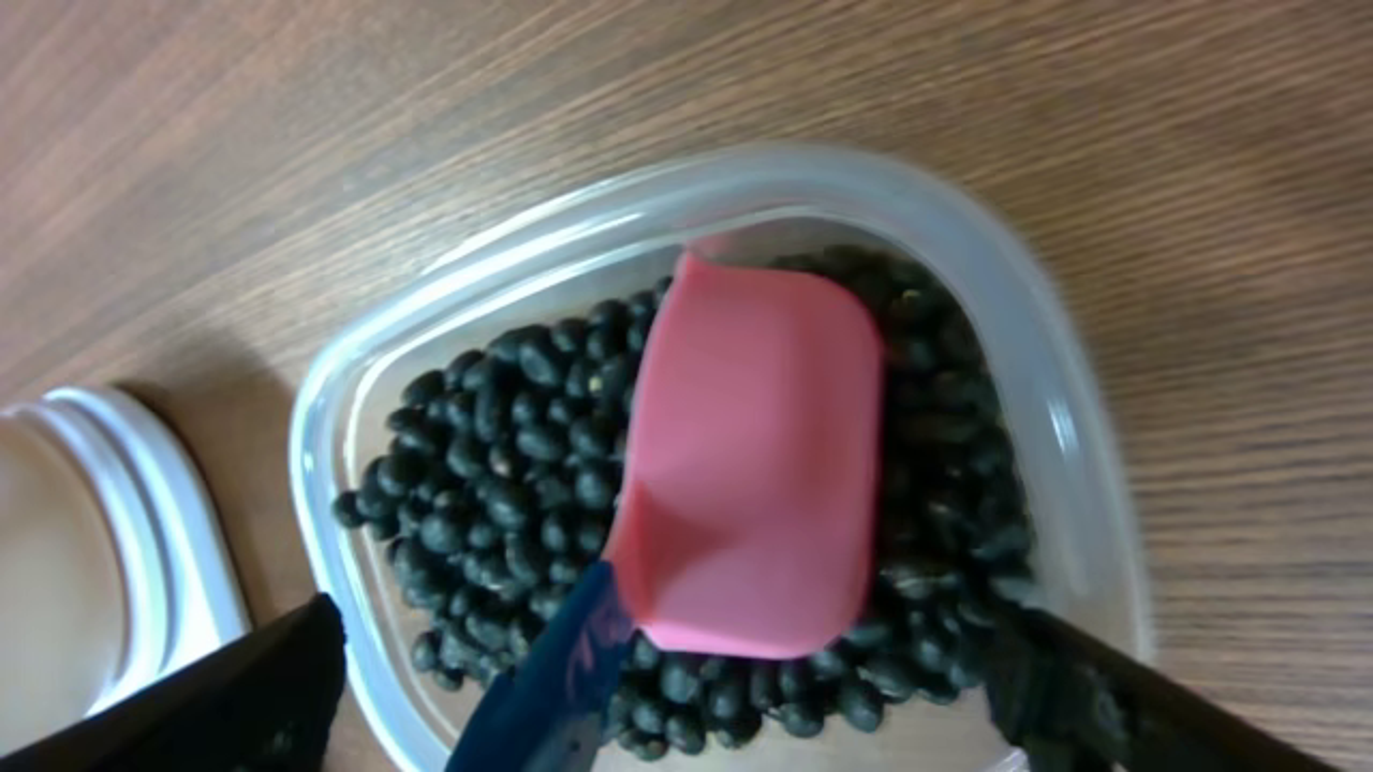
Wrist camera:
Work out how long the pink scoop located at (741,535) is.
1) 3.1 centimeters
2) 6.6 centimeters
2) 6.6 centimeters
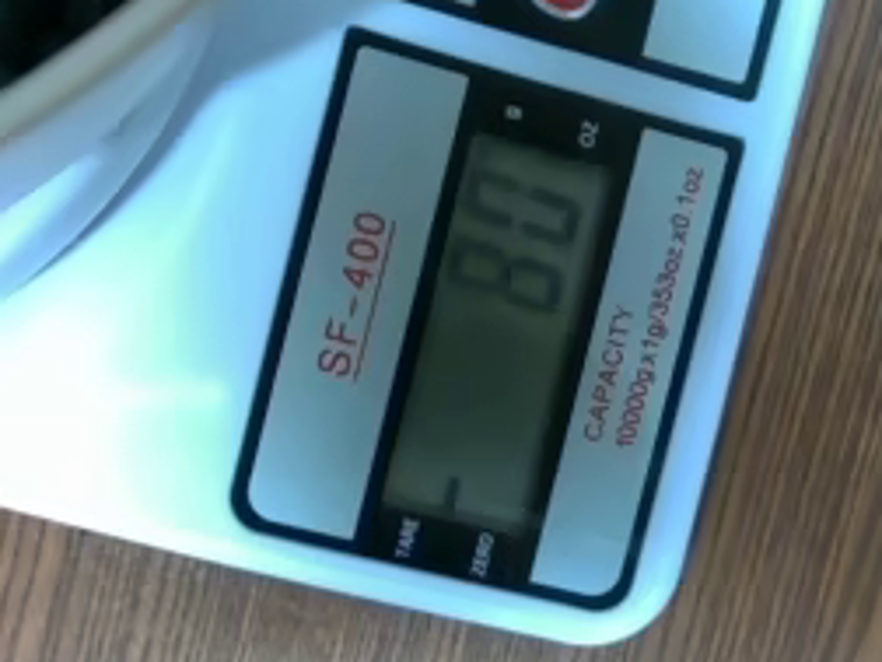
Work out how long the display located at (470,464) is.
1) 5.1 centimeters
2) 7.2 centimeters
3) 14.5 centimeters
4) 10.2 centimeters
1) 5.1 centimeters
